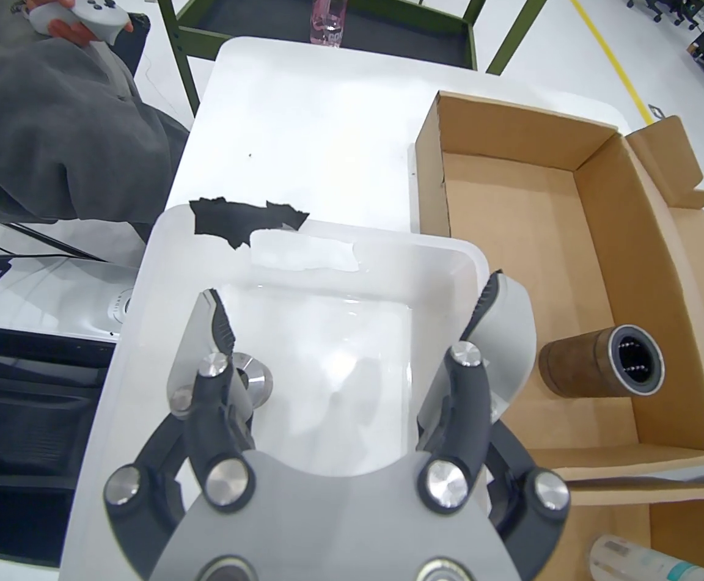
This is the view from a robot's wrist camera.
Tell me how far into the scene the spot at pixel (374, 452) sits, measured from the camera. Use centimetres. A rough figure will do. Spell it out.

twenty-three centimetres

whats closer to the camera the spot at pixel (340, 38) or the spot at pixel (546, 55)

the spot at pixel (340, 38)

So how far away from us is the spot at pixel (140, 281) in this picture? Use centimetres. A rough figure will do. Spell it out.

fifteen centimetres

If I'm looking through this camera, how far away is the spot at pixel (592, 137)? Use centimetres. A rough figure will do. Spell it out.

thirty centimetres

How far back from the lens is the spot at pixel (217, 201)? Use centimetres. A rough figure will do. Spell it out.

sixteen centimetres

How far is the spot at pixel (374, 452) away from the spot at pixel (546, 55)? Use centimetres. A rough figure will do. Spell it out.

two hundred thirty-four centimetres

